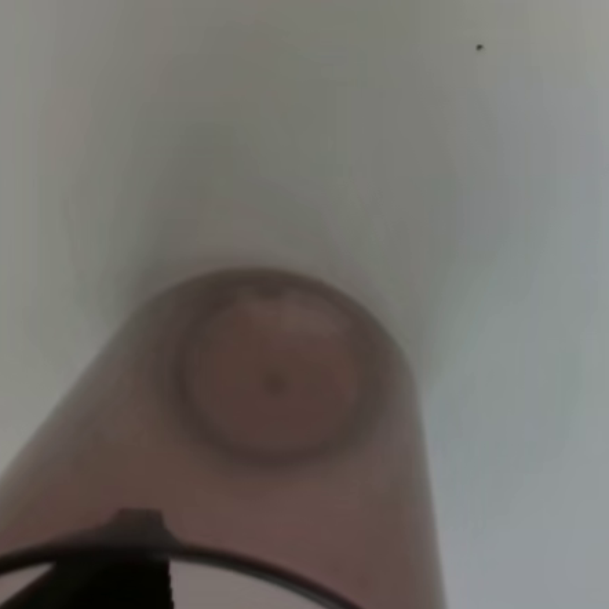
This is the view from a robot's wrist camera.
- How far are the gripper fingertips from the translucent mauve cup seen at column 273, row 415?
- Approx. 7 cm.
